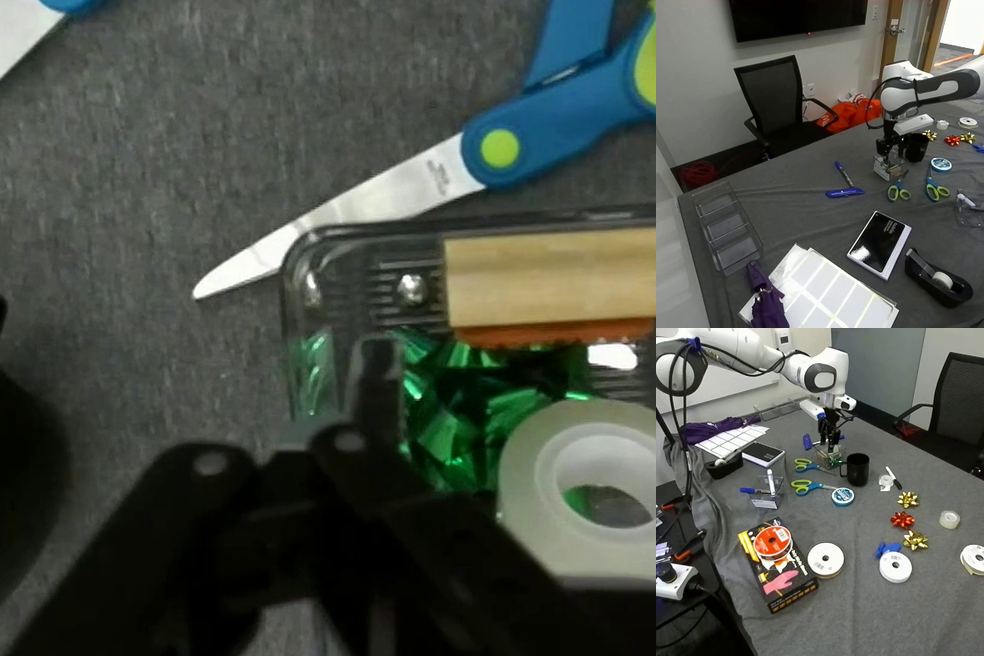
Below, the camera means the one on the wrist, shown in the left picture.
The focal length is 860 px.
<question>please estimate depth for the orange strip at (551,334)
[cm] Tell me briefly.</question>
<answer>It's roughly 18.9 centimetres from the lens.</answer>
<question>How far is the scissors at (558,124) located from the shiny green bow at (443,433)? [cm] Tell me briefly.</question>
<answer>Estimated: 8.5 centimetres.</answer>
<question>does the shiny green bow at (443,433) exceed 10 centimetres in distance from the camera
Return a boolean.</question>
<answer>true</answer>
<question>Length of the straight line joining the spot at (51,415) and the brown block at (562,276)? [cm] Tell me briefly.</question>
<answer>I get 15.6 centimetres.</answer>
